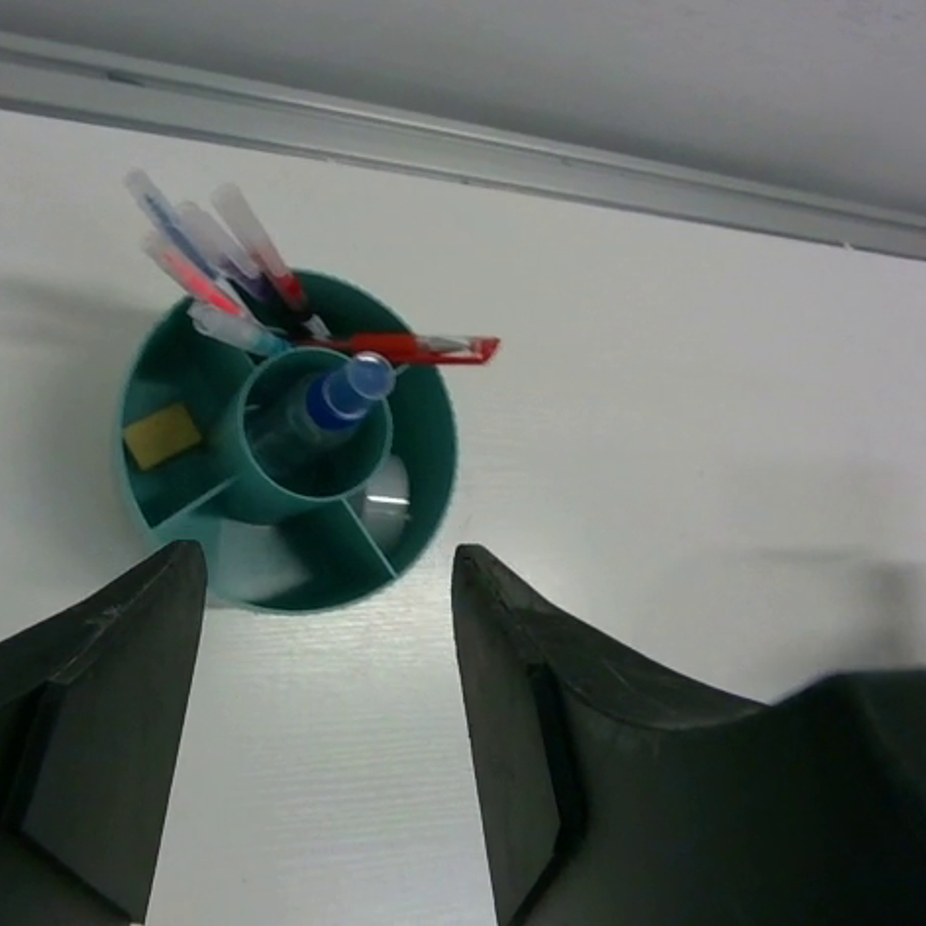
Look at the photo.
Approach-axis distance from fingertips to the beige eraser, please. 15.7 centimeters.
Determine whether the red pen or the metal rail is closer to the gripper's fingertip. The red pen.
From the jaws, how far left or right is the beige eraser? Left: 8.3 centimeters.
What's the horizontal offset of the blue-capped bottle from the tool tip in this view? Right: 0.4 centimeters.
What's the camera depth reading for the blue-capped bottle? 27.4 centimeters.
